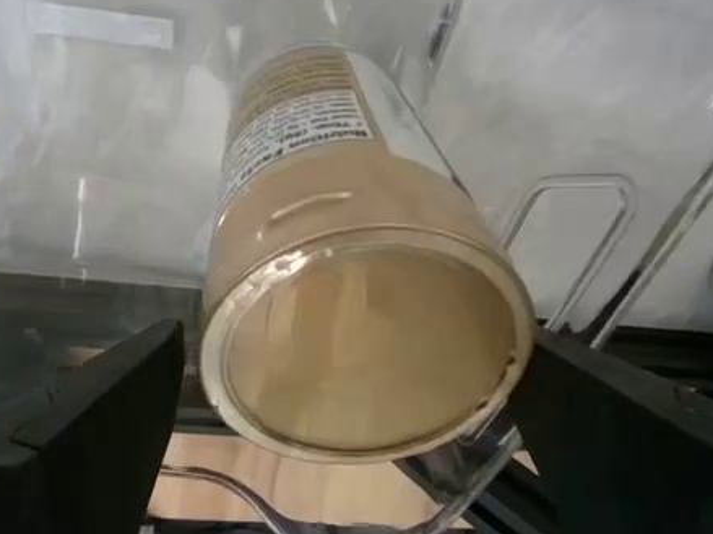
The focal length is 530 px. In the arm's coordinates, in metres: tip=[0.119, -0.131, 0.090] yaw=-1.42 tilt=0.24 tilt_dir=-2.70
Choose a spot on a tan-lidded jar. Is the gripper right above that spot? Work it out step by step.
Tan-lidded jar: at (372, 330)
Spot straight below the gripper: (343, 340)
Error right in the picture ≈ 0.005 m
Error up in the picture ≈ 0.007 m
Picture right, in the arm's axes = (cos(yaw), sin(yaw)) = (cos(-1.42), sin(-1.42)) = (0.150, -0.989)
Picture up, in the arm's axes = (-sin(yaw), cos(yaw)) = (0.989, 0.150)
Move = error right * picture right + error up * picture up = 0.005 * (0.150, -0.989) + 0.007 * (0.989, 0.150) = (0.008, -0.004) m
New position = tip + move = (0.119, -0.131) + (0.008, -0.004) = (0.127, -0.135) m
Length of the move = sqrt(0.008^2 + (-0.004)^2) = 0.009 m
Lined up (within 0.02 m)? 0.009 < 0.02, so yes
